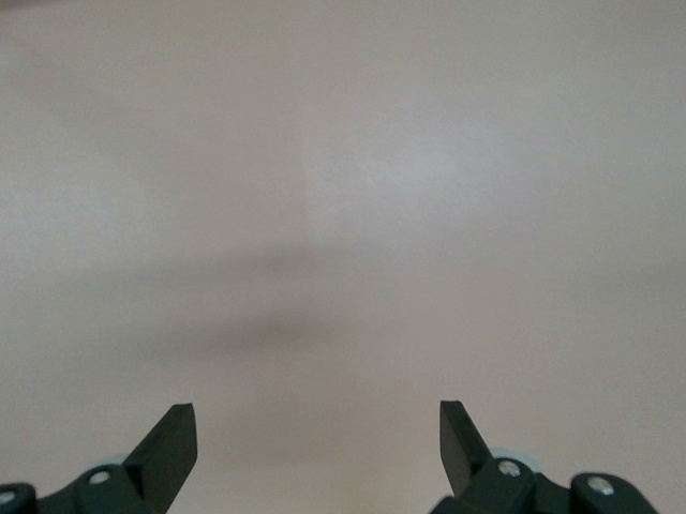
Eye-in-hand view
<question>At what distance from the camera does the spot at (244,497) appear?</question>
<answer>24.0 inches</answer>
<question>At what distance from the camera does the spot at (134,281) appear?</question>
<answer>22.6 inches</answer>
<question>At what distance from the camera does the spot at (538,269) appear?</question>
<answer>22.5 inches</answer>
